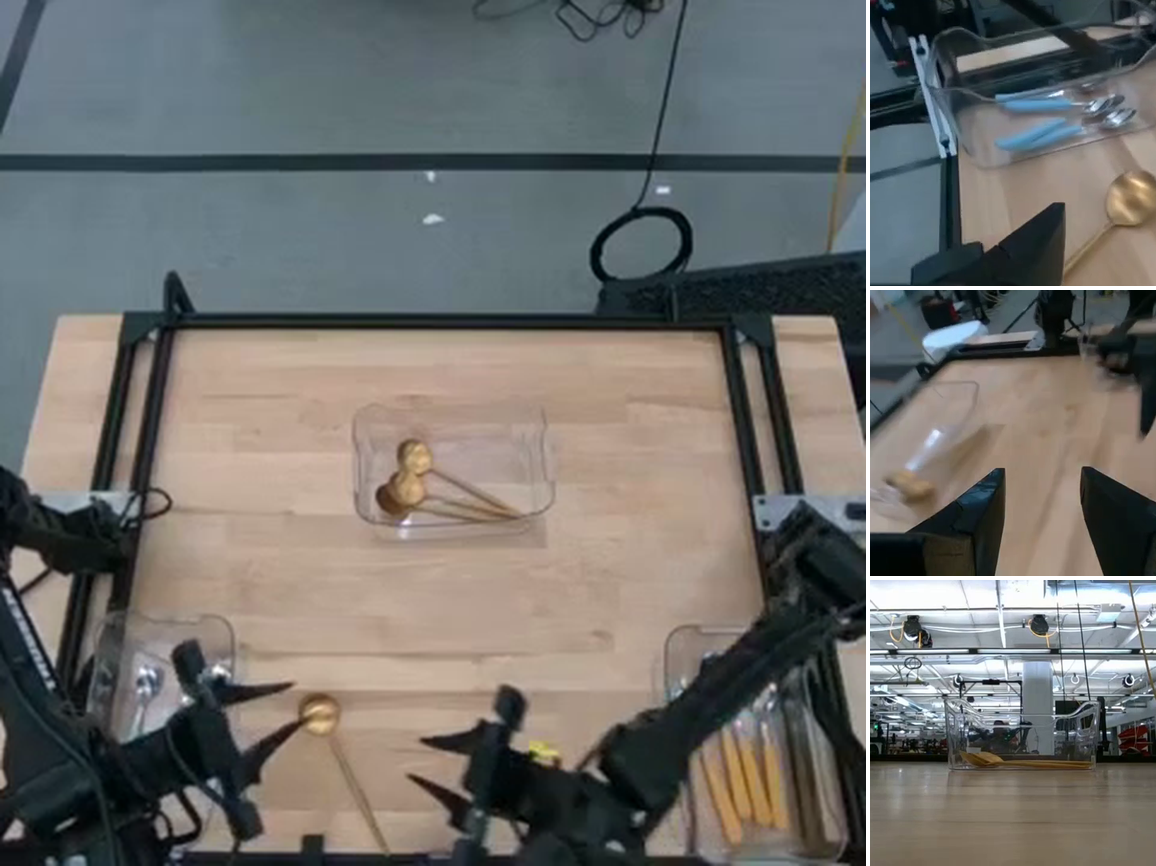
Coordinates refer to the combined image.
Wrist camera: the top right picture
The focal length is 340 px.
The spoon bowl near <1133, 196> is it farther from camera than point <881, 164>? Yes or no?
no

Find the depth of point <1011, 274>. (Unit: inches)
I'd estimate 2.4 in.

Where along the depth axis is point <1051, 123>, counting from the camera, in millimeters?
The depth is 395 mm.

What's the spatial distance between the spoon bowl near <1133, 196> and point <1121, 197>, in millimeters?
Straight line: 10 mm.

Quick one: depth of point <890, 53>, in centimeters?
Approximately 245.1 cm.

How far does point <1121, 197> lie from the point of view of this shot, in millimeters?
Close to 278 mm.

